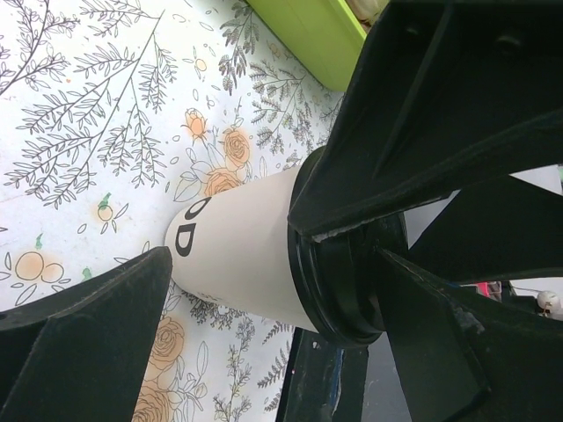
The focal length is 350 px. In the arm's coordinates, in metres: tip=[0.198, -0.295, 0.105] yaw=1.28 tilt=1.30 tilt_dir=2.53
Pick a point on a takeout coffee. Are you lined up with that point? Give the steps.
Takeout coffee: at (237, 255)
Spot straight below the gripper: (271, 255)
Error right in the image ~ -0.006 m
Error up in the image ~ 0.000 m
Image right, in the arm's axes = (cos(yaw), sin(yaw)) = (cos(1.28), sin(1.28)) = (0.287, 0.958)
Image up, in the arm's axes = (-sin(yaw), cos(yaw)) = (-0.958, 0.287)
Move = error right * image right + error up * image up = -0.006 * (0.287, 0.958) + 0.000 * (-0.958, 0.287) = (-0.002, -0.006) m
New position = tip + move = (0.198, -0.295) + (-0.002, -0.006) = (0.196, -0.301) m
Distance to move = sqrt((-0.002)**2 + (-0.006)**2) = 0.006 m
Lined up (within 0.02 m)? 0.006 < 0.02, so yes
